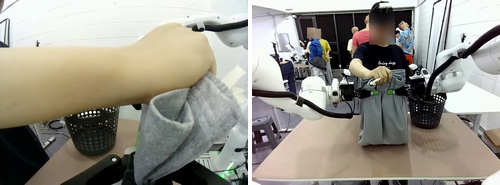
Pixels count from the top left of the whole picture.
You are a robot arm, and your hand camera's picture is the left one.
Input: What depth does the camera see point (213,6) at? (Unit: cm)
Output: Around 129.1 cm.
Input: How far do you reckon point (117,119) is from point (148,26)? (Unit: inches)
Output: About 58.0 in apart.
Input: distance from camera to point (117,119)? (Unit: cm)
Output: 55.6 cm or so.
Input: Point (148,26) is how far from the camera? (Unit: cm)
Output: Estimated at 161.5 cm.
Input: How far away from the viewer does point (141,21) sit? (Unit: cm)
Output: Maybe 161.4 cm.
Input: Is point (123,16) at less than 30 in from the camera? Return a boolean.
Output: False
